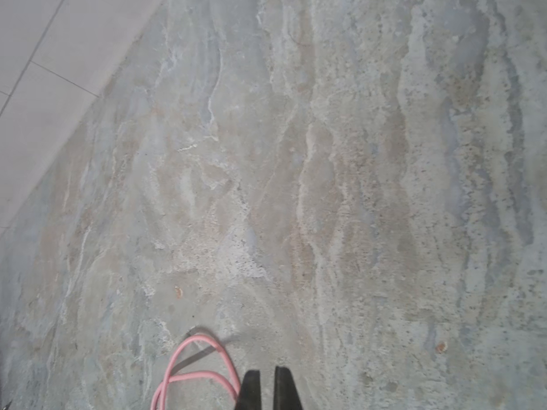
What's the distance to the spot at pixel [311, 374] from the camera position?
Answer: Roughly 18.5 cm.
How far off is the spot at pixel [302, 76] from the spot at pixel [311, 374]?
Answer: Roughly 19.6 cm.
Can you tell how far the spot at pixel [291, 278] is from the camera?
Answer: Roughly 20.4 cm.
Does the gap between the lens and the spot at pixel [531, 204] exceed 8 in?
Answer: No.
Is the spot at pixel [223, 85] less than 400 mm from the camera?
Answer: Yes.
